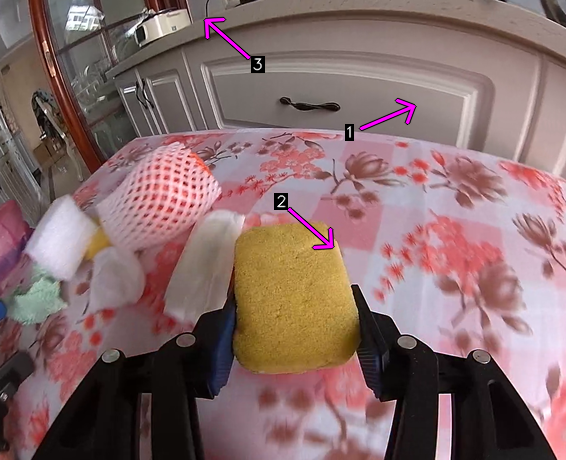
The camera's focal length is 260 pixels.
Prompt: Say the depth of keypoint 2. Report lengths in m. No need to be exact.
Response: It's 0.12 m away.

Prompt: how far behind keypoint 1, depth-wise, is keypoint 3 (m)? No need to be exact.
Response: Approximately 0.07 m.

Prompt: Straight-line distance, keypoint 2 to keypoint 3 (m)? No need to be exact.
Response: It comes to 0.54 m.

